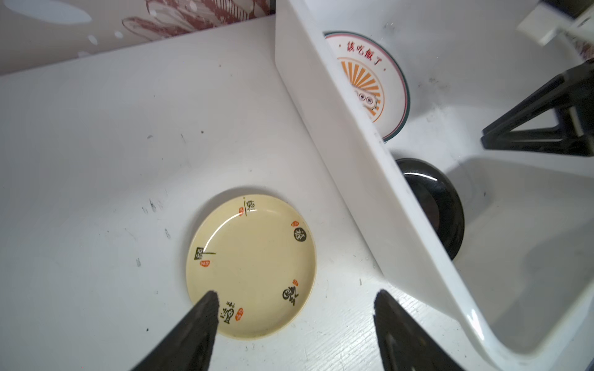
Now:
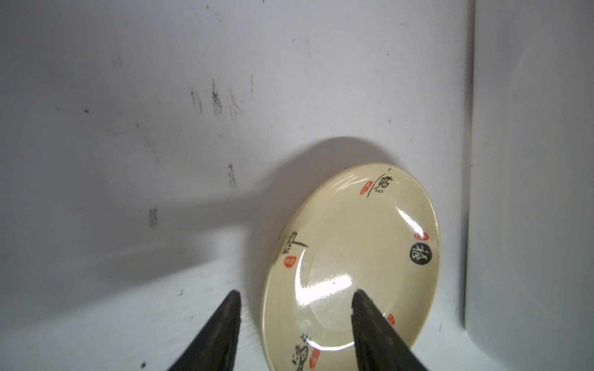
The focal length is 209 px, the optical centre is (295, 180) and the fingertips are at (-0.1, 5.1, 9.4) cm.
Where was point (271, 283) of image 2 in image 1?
[192, 277]
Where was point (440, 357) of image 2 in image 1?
[371, 306]
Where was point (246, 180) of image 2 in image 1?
[174, 233]
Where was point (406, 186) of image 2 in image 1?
[266, 200]
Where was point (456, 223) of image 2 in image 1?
[337, 205]
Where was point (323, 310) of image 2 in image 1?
[238, 286]
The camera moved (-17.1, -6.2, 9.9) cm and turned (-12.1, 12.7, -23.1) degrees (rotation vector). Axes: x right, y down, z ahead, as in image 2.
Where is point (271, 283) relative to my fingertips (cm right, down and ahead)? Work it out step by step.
Same point in image 1: (192, 277)
Lens distortion: small
Without the rotation = (192, 277) rotated by (12.1, -12.7, 23.1) degrees = (109, 178)
Shift in x = 109 − 271 = -162 px
Pixels from centre = 109 − 295 = -186 px
Depth = (focal length × move right − pixels from centre × move ahead) ÷ shift = (209 × (-17.1) − (-186) × 9.9) ÷ (-162) = (-3573.9 − (-1841.4)) ÷ (-162) = -1732.5 ÷ (-162) = 10.7 cm
Right of the camera ≈ -1.2 cm
Down from the camera ≈ 4.9 cm
Offset = (right, down, depth) − fingertips = (-1.2, 4.9, 10.7) − (-0.1, 5.1, 9.4) = (-1.1, -0.2, 1.3) cm
Would the fingertips close on that exact spot? maybe
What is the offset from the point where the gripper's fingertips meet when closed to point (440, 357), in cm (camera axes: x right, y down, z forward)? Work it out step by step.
Same point in image 1: (371, 306)
Lens distortion: small
Without the rotation = (371, 306) rotated by (12.1, -12.7, 23.1) degrees = (278, 258)
Shift in x = 278 − 440 = -162 px
Pixels from centre = 278 − 295 = -17 px
Depth = (focal length × move right − pixels from centre × move ahead) ÷ shift = (209 × (-17.1) − (-17) × 9.9) ÷ (-162) = (-3573.9 − (-168.3)) ÷ (-162) = -3405.6 ÷ (-162) = 21.0 cm
Right of the camera ≈ 14.6 cm
Down from the camera ≈ 16.6 cm
Offset = (right, down, depth) − fingertips = (14.6, 16.6, 21.0) − (-0.1, 5.1, 9.4) = (14.7, 11.5, 11.6) cm
Would the fingertips close on that exact spot? no
